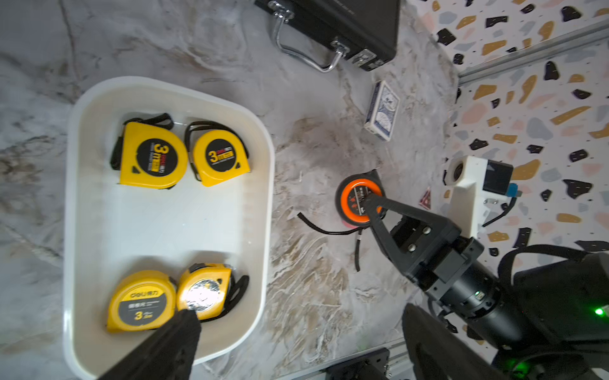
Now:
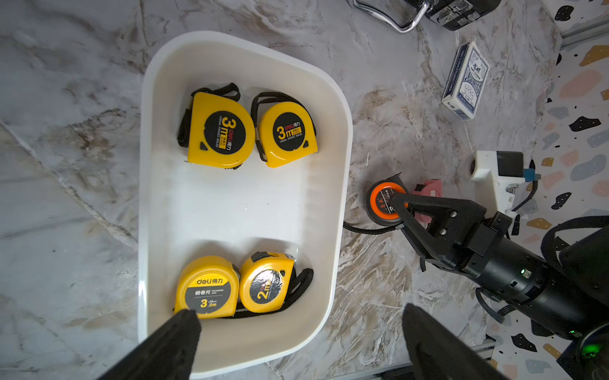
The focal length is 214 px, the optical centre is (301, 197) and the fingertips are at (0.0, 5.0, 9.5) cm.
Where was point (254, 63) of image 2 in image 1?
[183, 99]
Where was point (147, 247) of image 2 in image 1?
[73, 267]
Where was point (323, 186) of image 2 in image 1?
[256, 202]
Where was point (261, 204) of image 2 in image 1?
[198, 219]
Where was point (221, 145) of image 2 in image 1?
[153, 169]
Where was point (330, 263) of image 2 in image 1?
[261, 272]
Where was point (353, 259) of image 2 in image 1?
[292, 265]
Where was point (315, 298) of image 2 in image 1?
[248, 303]
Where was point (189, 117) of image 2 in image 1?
[121, 143]
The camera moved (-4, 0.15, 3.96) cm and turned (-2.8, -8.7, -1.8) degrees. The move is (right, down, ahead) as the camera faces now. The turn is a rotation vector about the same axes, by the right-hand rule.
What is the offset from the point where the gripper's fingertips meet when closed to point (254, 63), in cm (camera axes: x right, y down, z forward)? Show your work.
Match in image 1: (183, 99)
Lens distortion: small
Corrected for the turn = (183, 99) rotated by (2.8, 8.7, 1.8) degrees = (223, 90)
Disparity in x = 223 - 254 = -31 px
Pixels from centre = 223 - 301 = -78 px
Depth = (focal length * move right - pixels from centre * move ahead) / disparity = (214 * (-4) - (-78) * 3.96) / (-31) = (-856 - (-308.88)) / (-31) = -547.12 / (-31) = 17.6 cm
Right of the camera: about -3.8 cm
Down from the camera: about -10.4 cm
Offset = (right, down, depth) - fingertips = (-3.8, -10.4, 17.6) - (0.0, 5.0, 9.5) = (-3.8, -15.4, 8.1) cm
Between the fingers? no
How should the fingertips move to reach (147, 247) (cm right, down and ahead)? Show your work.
Match in image 1: (73, 267)
Lens distortion: small
Corrected for the turn = (73, 267) rotated by (2.8, 8.7, 1.8) degrees = (134, 242)
Disparity in x = 134 - 147 = -13 px
Pixels from centre = 134 - 301 = -167 px
Depth = (focal length * move right - pixels from centre * move ahead) / disparity = (214 * (-4) - (-167) * 3.96) / (-13) = (-856 - (-661.32)) / (-13) = -194.68 / (-13) = 15.0 cm
Right of the camera: about -10.8 cm
Down from the camera: about 3.3 cm
Offset = (right, down, depth) - fingertips = (-10.8, 3.3, 15.0) - (0.0, 5.0, 9.5) = (-10.8, -1.7, 5.5) cm
Between the fingers? no
